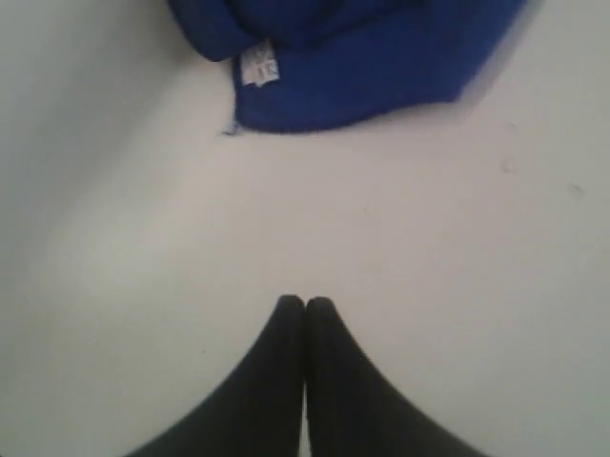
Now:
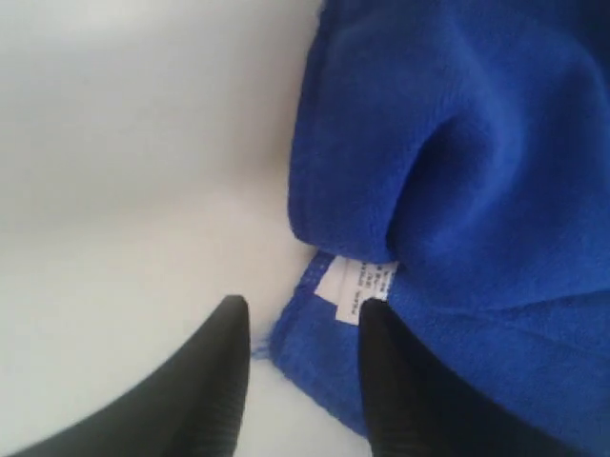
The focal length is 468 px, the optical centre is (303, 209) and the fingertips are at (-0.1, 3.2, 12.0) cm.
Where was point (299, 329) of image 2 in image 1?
[246, 106]
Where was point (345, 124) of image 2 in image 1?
out of view
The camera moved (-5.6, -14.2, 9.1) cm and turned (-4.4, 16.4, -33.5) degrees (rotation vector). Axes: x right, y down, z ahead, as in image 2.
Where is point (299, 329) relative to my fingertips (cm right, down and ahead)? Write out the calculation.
Match in image 1: (246, 106)
Lens distortion: small
Without the rotation = (246, 106) rotated by (4.4, -16.4, 33.5) degrees = (192, 6)
Disparity in y = 6 − 329 = -323 px
Pixels from centre = 6 − 209 = -203 px
Depth = (focal length × move down − pixels from centre × move ahead) ÷ disparity = (468 × (-14.2) − (-203) × 9.1) ÷ (-323) = (-6645.6 − (-1847.3)) ÷ (-323) = -4798.3 ÷ (-323) = 14.9 cm
Right of the camera = (x − centre x) × depth ÷ focal length = (299 − 303) × 14.9 ÷ 468 = -0.1 cm
Down from the camera = (y − centre y) × depth ÷ focal length = (329 − 209) × 14.9 ÷ 468 = 3.8 cm
From the fingertips = (right, down, depth) − fingertips = (-0.1, 3.8, 14.9) − (-0.1, 3.2, 12.0) = (0.0, 0.6, 2.9) cm
Between the fingers? no
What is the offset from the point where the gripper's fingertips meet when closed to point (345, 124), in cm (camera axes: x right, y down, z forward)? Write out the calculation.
Match in image 1: out of view, so can't triangulate
Depth ≈ 14.1 cm
Right of the camera = (x − centre x) × depth ÷ focal length = (345 − 303) × 14.1 ÷ 468 = 1.3 cm
Down from the camera = (y − centre y) × depth ÷ focal length = (124 − 209) × 14.1 ÷ 468 = -2.6 cm
From the fingertips = (right, down, depth) − fingertips = (1.3, -2.6, 14.1) − (-0.1, 3.2, 12.0) = (1.4, -5.8, 2.1) cm
Between the fingers? no
